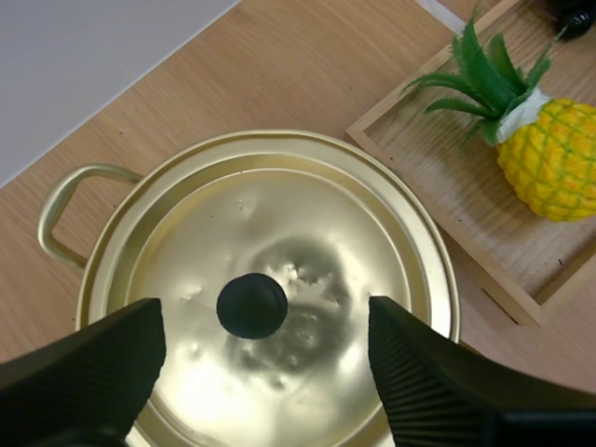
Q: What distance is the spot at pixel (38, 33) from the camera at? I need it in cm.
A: 29.1 centimetres.
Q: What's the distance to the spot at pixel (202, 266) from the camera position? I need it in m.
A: 0.168 metres.
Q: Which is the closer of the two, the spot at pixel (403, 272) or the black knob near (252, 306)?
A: The black knob near (252, 306).
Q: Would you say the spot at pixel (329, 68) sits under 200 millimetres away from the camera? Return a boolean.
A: False
